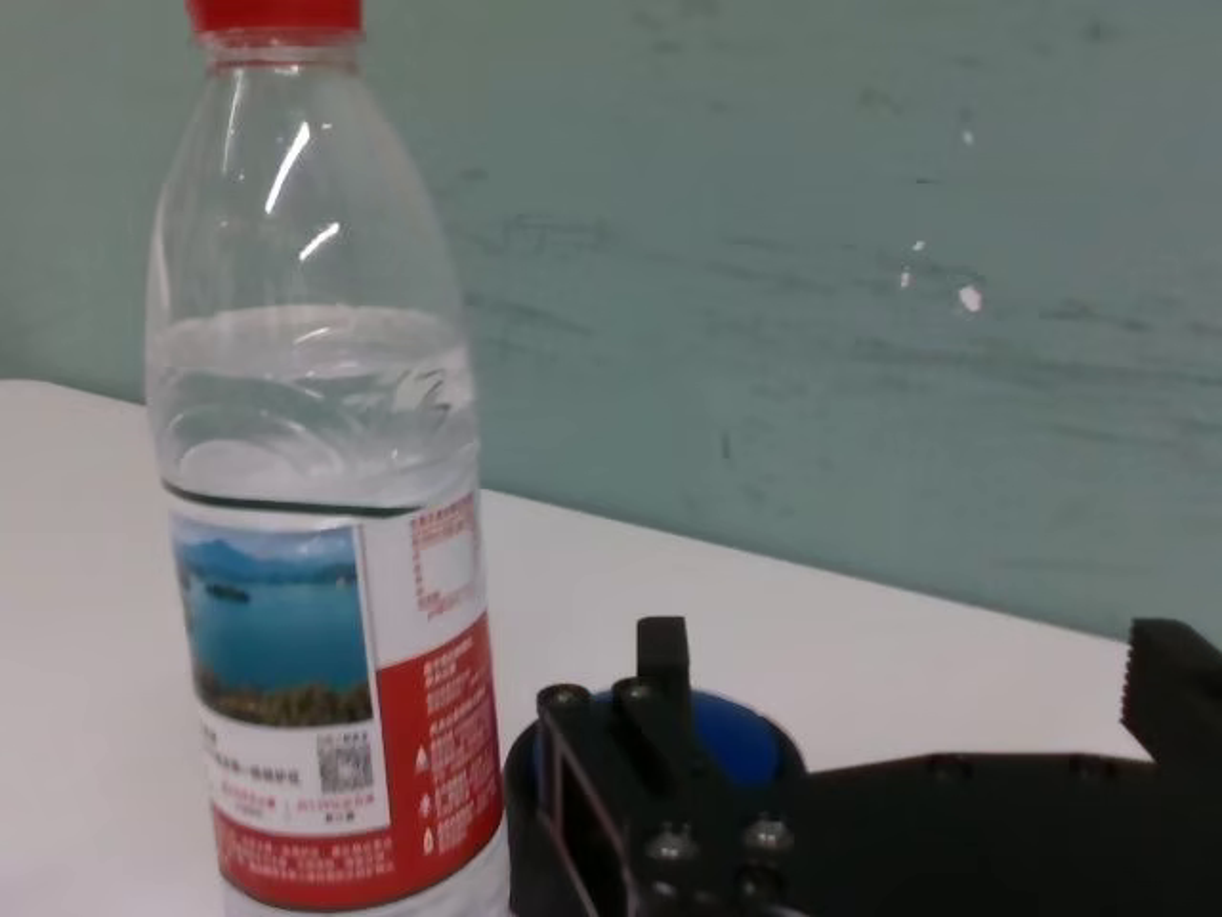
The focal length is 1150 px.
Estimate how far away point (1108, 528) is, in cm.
43.2
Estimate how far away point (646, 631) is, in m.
0.170
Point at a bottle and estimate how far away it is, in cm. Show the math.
Position in the image: (312, 392)
Edge pixels: (162, 470), (476, 448)
Apparent span = √((476 - 162)² + (470 - 448)²) = 315 px
Physical span ≈ 6.0 cm
Distance from the camera = focal length × physical span / apparent span = 1150 × 6.0 / 315 = 21.9 cm
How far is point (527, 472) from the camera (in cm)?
60.0
